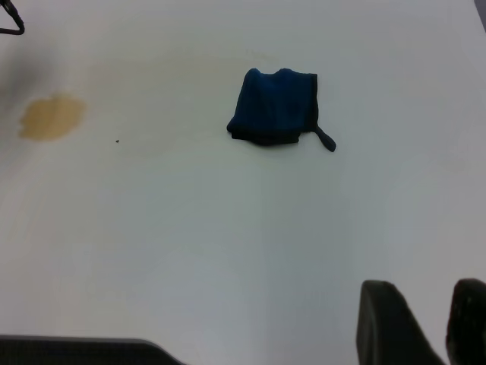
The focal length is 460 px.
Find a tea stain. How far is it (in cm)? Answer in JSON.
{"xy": [49, 118], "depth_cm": 60.8}
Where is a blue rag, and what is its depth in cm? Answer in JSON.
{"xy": [277, 108], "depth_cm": 59.8}
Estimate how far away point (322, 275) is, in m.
0.491
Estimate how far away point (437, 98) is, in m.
0.624
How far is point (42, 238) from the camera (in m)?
0.516
